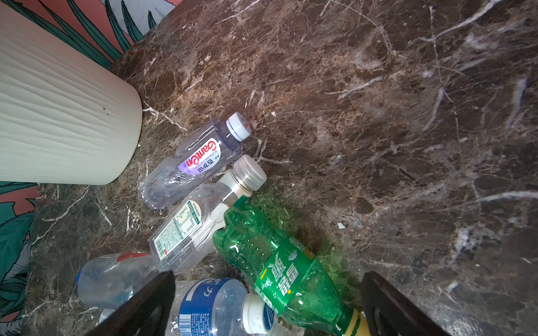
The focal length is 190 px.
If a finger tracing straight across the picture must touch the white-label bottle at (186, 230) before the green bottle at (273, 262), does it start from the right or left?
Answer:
left
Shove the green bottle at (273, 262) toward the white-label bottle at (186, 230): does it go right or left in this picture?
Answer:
left
